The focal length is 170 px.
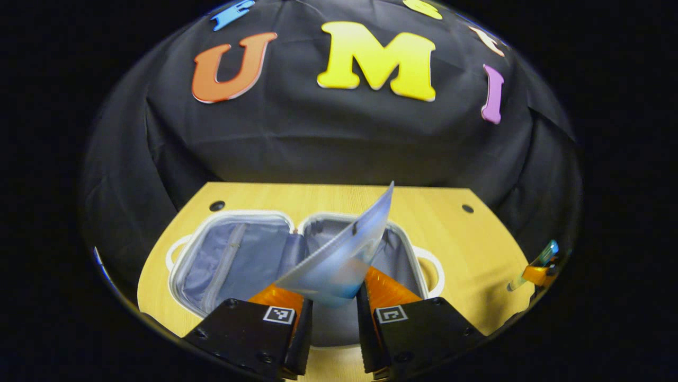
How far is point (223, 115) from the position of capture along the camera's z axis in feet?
1.172

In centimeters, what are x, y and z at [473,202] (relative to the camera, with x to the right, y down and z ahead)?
(51.2, 4.3, 48.2)

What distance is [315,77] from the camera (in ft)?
1.040

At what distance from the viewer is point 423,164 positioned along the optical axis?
1.519ft

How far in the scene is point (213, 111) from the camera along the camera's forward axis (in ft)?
1.128

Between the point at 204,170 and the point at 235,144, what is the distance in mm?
204

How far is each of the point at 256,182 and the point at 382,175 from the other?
1.331ft

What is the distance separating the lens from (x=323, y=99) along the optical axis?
0.352 meters

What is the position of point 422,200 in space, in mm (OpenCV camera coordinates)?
(268, 29, 485)

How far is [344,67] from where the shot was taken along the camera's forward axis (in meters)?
0.299

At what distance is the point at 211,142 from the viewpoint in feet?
1.316

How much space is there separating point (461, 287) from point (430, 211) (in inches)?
10.82

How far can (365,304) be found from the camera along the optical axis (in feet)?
0.252

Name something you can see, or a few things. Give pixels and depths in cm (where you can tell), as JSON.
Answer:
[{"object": "small white suitcase", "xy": [233, 254], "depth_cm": 25.0}, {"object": "light wooden table", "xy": [466, 244], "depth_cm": 32.2}, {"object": "flat blue-and-white sachet", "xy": [345, 249]}]

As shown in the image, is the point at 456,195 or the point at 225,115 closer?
the point at 225,115

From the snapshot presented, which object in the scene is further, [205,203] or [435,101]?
[205,203]

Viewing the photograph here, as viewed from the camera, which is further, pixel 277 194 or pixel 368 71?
pixel 277 194

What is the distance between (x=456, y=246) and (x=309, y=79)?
0.591m
